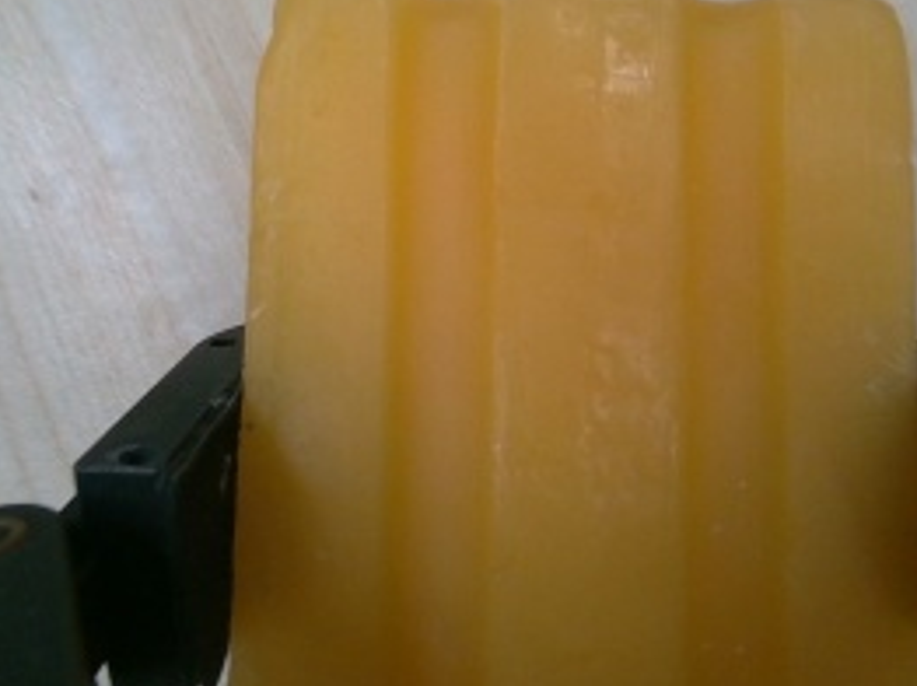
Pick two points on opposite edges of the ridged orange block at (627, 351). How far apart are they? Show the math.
Actual size ≈ 6.9 cm
Edge pixels: (246, 351), (915, 351)
Apparent size = 915 - 246 = 669 px
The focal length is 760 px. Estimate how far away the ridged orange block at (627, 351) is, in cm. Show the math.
Distance = focal length × actual size / apparent size = 760 × 6.9 / 669 = 7.8 cm
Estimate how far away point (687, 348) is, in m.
0.077
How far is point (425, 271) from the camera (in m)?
0.077
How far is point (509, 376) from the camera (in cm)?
7.5
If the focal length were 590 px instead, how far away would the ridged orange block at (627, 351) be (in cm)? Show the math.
Distance = focal length × actual size / apparent size = 590 × 6.9 / 669 = 6.1 cm
